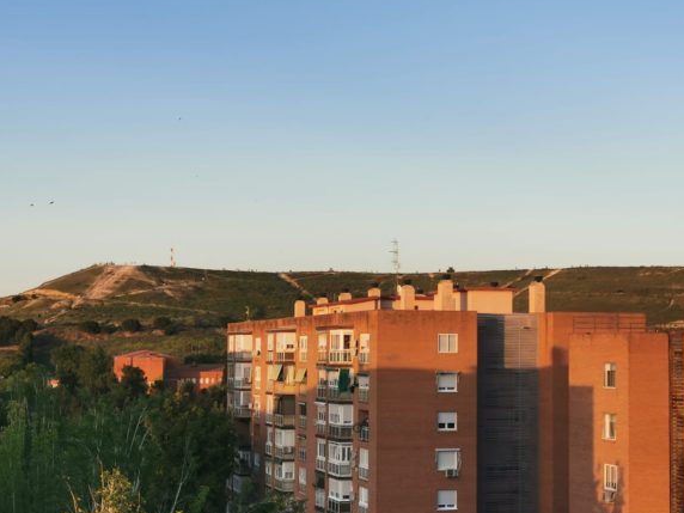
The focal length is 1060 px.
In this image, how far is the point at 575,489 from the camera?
156 feet

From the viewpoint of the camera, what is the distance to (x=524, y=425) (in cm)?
5465

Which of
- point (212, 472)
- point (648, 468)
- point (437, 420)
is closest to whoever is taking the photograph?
point (648, 468)

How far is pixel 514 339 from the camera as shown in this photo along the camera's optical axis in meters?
55.2

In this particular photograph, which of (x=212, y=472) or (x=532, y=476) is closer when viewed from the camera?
(x=532, y=476)

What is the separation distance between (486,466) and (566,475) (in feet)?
13.3

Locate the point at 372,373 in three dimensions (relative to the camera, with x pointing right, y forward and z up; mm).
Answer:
(1510, 52542, -5803)

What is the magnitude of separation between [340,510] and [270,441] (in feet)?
42.4

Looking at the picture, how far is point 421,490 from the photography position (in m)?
51.4

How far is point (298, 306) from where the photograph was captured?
74594 millimetres

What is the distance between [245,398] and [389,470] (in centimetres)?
2387

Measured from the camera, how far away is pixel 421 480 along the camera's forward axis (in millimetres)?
51420

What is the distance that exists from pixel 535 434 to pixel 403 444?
24.1 ft

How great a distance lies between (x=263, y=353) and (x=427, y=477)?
21.4m

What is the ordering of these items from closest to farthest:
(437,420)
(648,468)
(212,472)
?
(648,468), (437,420), (212,472)

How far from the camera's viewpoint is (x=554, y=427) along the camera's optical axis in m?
52.9

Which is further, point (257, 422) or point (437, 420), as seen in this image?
point (257, 422)

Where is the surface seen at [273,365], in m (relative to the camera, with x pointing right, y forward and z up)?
(-4.40, 68.00, -6.97)

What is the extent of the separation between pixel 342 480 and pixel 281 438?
10.8 meters

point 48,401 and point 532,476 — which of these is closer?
point 532,476

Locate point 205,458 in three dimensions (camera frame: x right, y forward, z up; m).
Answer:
(-8.84, 68.61, -13.05)

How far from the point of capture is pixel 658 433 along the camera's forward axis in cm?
4370

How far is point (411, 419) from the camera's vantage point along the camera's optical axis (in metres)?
51.8
